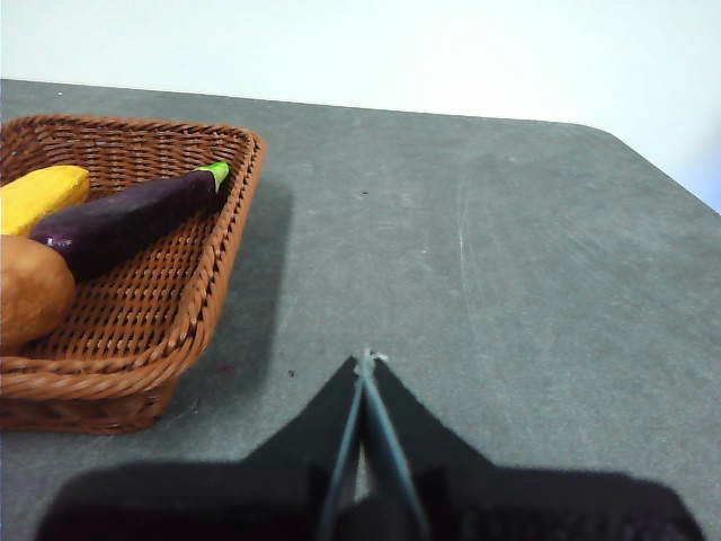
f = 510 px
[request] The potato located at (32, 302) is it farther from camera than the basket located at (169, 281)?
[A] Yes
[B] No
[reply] B
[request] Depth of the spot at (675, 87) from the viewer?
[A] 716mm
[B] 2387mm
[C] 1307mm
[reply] A
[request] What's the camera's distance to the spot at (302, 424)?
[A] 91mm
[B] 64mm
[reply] A
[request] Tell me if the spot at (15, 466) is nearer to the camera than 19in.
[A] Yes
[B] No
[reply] A
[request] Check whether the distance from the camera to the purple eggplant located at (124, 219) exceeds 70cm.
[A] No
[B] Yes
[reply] A
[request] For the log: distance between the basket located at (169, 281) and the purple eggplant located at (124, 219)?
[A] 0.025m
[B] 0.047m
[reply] B
